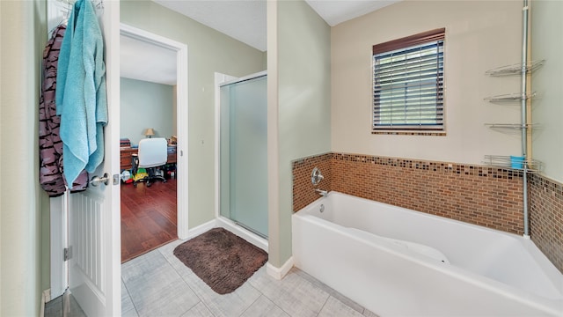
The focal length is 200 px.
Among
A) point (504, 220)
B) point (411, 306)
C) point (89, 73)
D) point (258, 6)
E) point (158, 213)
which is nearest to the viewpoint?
point (89, 73)

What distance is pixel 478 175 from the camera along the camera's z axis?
5.25 feet

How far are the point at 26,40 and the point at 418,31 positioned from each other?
2445 millimetres

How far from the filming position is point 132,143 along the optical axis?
5273 millimetres

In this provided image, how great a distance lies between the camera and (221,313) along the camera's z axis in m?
1.36

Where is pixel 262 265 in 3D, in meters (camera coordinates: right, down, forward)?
(-0.17, 0.95, 1.82)

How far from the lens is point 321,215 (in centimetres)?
205

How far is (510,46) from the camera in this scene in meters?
1.44

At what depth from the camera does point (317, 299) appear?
1458mm

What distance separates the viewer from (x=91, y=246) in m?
1.21

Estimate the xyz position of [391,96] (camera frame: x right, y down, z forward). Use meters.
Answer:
(1.06, -0.60, 1.98)

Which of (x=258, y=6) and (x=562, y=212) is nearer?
(x=562, y=212)

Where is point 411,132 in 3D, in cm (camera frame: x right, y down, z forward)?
(119, -24, 188)

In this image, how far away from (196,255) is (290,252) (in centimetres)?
90

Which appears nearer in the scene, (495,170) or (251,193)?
(495,170)

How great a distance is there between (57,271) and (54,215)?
0.42 m

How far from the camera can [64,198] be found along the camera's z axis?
4.53 feet

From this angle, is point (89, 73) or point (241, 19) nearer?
point (89, 73)

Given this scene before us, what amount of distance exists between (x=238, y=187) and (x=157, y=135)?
15.0 feet

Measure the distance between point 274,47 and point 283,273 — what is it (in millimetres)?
1812

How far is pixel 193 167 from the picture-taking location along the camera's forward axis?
91.0 inches

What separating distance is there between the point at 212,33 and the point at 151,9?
0.63 m

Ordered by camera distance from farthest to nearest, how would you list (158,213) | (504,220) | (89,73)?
(158,213) → (504,220) → (89,73)
